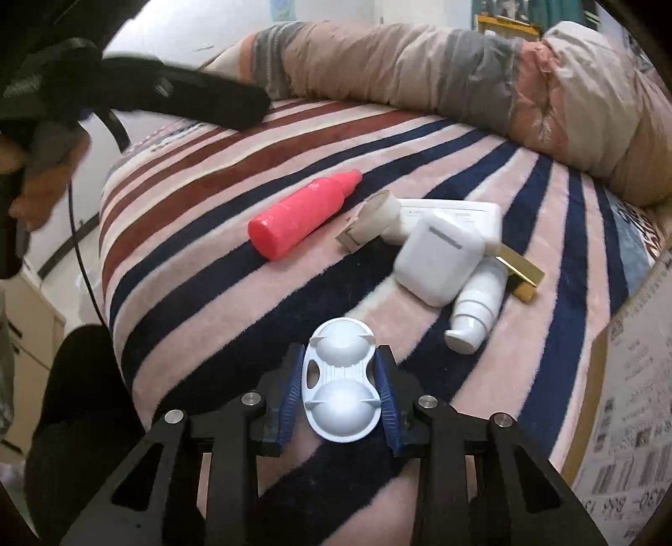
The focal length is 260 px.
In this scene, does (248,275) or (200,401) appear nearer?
(200,401)

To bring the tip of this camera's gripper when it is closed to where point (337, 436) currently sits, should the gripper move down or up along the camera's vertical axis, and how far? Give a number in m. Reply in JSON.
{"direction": "down", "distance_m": 0.023}

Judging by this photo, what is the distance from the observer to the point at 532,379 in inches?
4.00

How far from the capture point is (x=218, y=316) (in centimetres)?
14.2

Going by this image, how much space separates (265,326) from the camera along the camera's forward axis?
137 millimetres

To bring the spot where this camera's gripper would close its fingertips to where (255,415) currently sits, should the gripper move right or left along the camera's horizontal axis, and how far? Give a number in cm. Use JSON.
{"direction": "left", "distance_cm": 2.6}

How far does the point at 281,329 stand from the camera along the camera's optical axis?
0.135 metres

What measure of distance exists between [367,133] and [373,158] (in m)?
0.113

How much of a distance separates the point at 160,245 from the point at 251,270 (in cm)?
11.1

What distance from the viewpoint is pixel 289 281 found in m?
0.158

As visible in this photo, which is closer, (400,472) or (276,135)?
(400,472)

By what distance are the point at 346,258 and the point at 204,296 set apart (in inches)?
3.81

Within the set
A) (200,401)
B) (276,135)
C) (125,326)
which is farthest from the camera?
(276,135)

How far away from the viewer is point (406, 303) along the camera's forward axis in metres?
0.142

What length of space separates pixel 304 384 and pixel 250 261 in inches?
3.99

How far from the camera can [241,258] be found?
0.572 feet

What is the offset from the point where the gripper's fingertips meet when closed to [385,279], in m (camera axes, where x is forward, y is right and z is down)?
(0.026, 0.029, -0.041)

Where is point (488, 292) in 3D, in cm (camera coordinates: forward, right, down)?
(12.1, 8.1, 0.3)

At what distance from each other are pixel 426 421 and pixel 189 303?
0.498 ft

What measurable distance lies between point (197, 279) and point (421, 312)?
0.149 meters

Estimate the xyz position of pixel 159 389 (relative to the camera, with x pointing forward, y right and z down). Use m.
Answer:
(0.112, -0.099, 0.058)

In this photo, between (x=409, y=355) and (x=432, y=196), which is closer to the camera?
(x=409, y=355)

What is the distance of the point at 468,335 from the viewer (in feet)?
0.358

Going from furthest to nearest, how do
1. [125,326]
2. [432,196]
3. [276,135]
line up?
1. [276,135]
2. [432,196]
3. [125,326]

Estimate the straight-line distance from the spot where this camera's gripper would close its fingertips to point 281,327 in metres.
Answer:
0.034

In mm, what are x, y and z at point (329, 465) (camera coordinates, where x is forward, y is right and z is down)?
(88, -2, 73)

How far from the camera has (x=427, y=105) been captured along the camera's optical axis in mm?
419
